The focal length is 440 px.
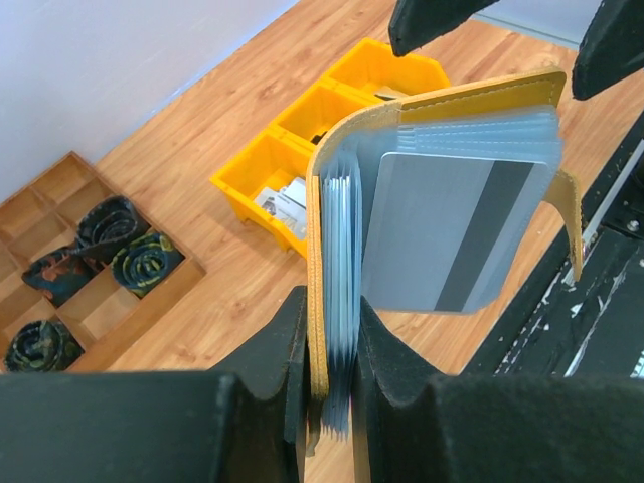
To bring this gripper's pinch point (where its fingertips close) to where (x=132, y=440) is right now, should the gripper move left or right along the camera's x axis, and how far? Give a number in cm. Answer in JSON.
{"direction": "left", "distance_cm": 1.9}

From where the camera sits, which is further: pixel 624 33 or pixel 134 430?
pixel 624 33

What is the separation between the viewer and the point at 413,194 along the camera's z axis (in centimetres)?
14.0

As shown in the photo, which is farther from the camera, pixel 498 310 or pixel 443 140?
pixel 498 310

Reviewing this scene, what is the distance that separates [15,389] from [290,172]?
2.146ft

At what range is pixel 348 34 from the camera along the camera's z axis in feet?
2.822

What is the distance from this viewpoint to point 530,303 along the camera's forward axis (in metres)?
0.520

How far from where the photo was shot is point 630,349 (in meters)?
0.467

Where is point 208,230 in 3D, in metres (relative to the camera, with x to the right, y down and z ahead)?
(-0.171, -0.016, 0.664)

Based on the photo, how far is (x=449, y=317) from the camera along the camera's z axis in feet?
1.733

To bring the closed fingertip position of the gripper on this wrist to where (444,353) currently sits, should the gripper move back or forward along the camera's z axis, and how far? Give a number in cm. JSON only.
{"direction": "forward", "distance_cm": 35.8}

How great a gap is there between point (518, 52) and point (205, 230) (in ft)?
2.021

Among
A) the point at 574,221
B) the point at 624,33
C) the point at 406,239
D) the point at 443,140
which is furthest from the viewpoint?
the point at 574,221

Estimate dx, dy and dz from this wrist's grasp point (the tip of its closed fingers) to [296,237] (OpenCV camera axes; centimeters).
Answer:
(-3.7, -2.4, 40.8)

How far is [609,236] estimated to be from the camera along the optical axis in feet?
1.781

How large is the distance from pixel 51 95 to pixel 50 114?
0.030 meters

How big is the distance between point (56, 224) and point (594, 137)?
83.9cm

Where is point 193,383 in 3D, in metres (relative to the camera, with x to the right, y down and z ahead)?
(-0.011, 0.012, 0.037)

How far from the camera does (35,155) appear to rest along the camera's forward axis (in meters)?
0.715

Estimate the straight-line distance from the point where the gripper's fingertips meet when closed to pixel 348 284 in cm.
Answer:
4.6

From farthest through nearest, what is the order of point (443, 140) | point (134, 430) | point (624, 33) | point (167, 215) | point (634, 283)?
point (167, 215) > point (634, 283) > point (443, 140) > point (624, 33) > point (134, 430)

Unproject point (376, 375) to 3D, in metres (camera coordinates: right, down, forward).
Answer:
(0.010, 0.025, 0.080)

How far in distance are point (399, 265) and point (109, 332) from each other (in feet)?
1.620

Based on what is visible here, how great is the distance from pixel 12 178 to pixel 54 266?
232 millimetres

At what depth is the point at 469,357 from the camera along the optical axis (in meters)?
0.500

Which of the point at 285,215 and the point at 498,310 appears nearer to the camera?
the point at 498,310

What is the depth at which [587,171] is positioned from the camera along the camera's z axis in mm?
601
